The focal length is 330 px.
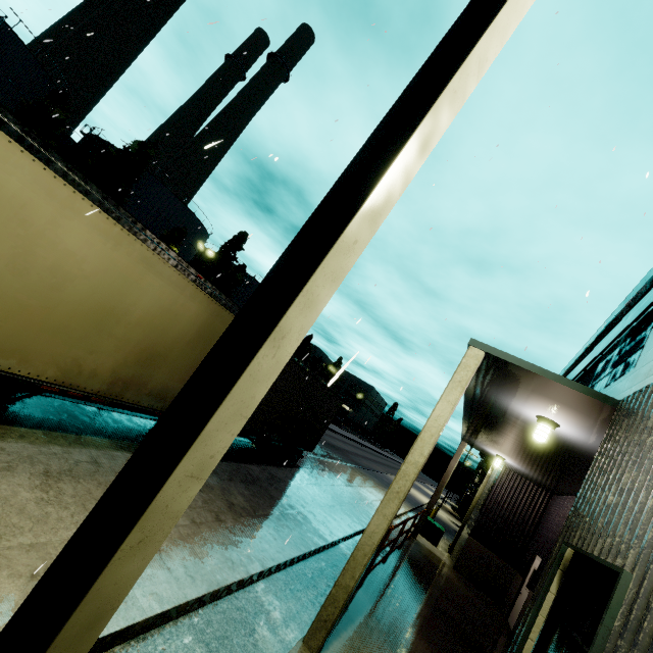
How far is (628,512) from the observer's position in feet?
9.00

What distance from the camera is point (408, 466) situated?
4.90 metres

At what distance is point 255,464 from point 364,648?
254 inches

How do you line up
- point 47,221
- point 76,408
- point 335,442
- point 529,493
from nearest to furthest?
point 47,221
point 76,408
point 529,493
point 335,442

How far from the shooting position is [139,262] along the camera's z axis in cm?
519

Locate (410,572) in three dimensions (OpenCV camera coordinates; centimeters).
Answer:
(257, 751, 995)

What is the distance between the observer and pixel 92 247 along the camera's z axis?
459 cm

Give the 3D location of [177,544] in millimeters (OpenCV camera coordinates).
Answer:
(-2264, 3299, 4945)

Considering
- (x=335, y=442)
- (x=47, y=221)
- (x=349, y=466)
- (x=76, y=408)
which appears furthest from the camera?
(x=335, y=442)

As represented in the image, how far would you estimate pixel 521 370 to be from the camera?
503 cm

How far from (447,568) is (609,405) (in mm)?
12593

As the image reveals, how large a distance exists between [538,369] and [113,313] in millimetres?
6589

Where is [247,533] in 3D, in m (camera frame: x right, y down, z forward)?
(-1.58, 4.13, 6.52)

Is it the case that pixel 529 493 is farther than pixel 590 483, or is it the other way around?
pixel 529 493

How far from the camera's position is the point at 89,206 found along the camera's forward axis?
14.3ft

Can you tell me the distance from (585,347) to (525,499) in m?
9.20

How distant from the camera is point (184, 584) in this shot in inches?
170

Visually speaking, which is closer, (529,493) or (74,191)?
(74,191)

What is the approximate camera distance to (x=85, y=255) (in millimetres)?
4562

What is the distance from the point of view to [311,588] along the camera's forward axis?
21.6 feet

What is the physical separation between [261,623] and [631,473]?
17.1 feet

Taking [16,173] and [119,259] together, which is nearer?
[16,173]

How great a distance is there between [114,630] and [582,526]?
4.91 m
